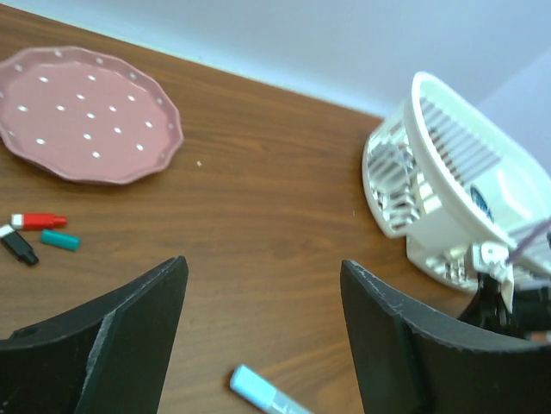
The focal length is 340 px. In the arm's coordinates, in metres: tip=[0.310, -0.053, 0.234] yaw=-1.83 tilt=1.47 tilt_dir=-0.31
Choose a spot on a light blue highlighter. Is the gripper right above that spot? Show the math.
Light blue highlighter: pixel (247, 384)
Going straight down, the gripper lands at: (155, 359)
Error right in the image ≈ 0.087 m
Error up in the image ≈ -0.016 m
Image right, in the arm's axes = (cos(yaw), sin(yaw)) = (cos(-1.83), sin(-1.83)) = (-0.256, -0.967)
Image up, in the arm's axes = (-sin(yaw), cos(yaw)) = (0.967, -0.256)
Move = error right · image right + error up · image up = 0.087 · (-0.256, -0.967) + (-0.016) · (0.967, -0.256) = (-0.038, -0.080) m
Target = tip + move = (0.310, -0.053) + (-0.038, -0.080) = (0.272, -0.133) m
Length of the move = √((-0.038)² + (-0.080)²) = 0.089 m
Lined up (within 0.02 m)? 0.089 ≥ 0.02, so no
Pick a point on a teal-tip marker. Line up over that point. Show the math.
Teal-tip marker: pixel (50, 237)
Going straight down, the gripper lands at: (155, 359)
Error right in the image ≈ -0.116 m
Error up in the image ≈ 0.090 m
Image right, in the arm's axes = (cos(yaw), sin(yaw)) = (cos(-1.83), sin(-1.83)) = (-0.256, -0.967)
Image up, in the arm's axes = (-sin(yaw), cos(yaw)) = (0.967, -0.256)
Move = error right · image right + error up · image up = -0.116 · (-0.256, -0.967) + 0.090 · (0.967, -0.256) = (0.117, 0.089) m
Target = tip + move = (0.310, -0.053) + (0.117, 0.089) = (0.427, 0.036) m
Length of the move = √(0.117² + 0.089²) = 0.147 m
Lined up already (within 0.02 m)? 0.147 ≥ 0.02, so no
